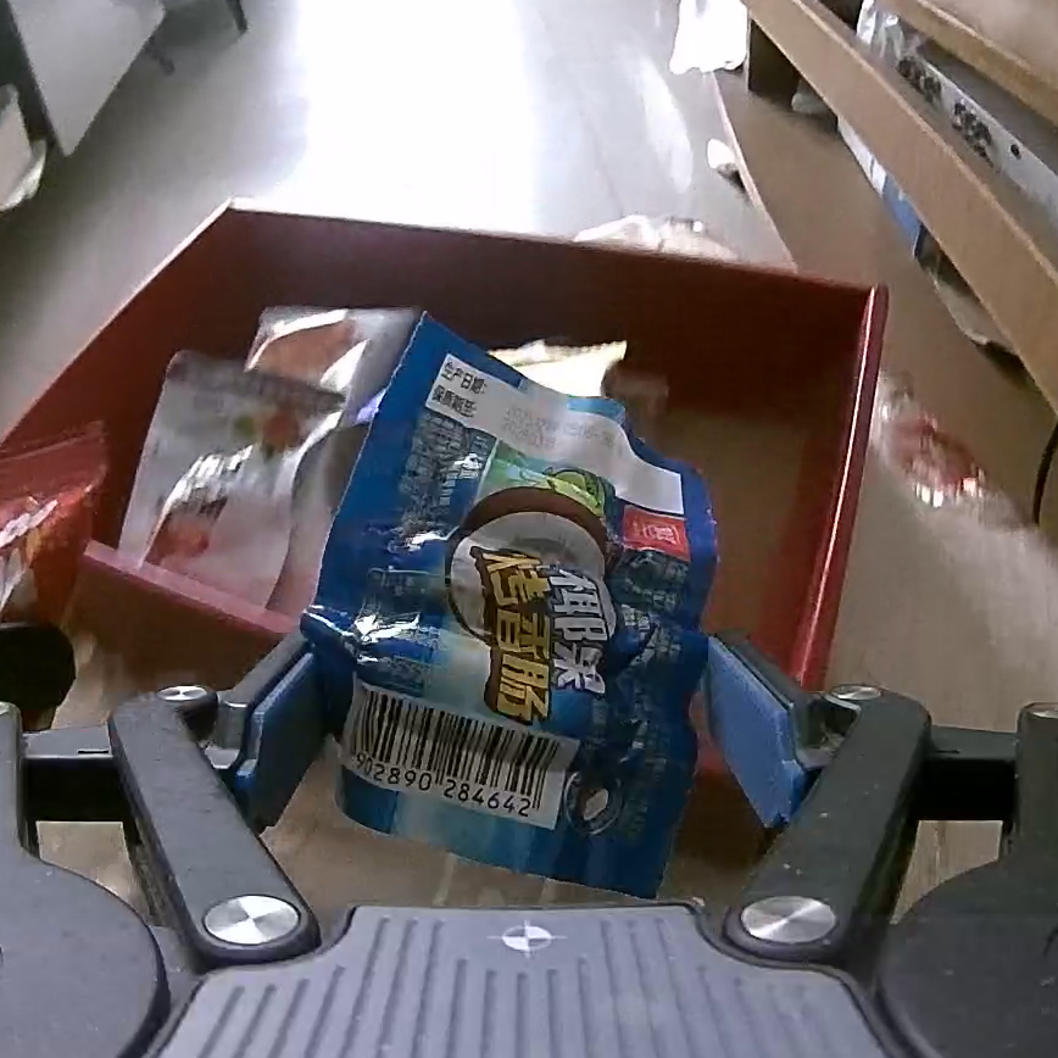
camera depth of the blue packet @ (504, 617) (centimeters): 12.8
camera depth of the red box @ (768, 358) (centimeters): 32.4
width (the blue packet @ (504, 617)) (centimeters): 5.8
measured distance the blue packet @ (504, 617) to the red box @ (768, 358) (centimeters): 22.3
